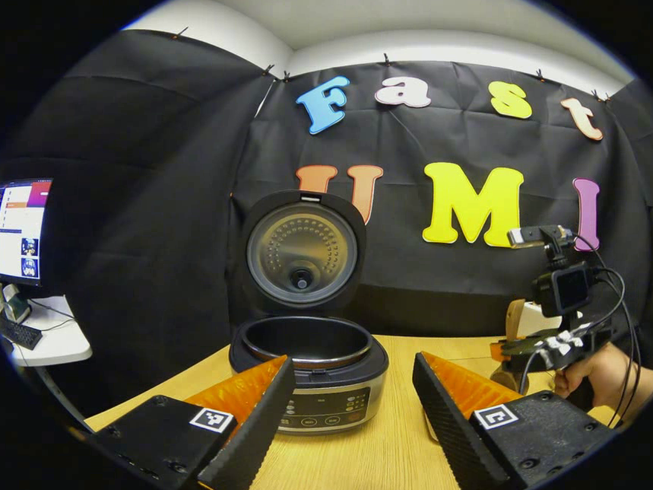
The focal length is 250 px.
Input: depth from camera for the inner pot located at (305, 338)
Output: 0.403 m
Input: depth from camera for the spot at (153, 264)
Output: 0.674 m
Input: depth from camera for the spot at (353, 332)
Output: 0.369 m
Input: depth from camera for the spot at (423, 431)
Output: 0.229 m
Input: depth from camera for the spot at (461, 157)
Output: 0.631 m
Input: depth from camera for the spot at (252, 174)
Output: 0.882 m
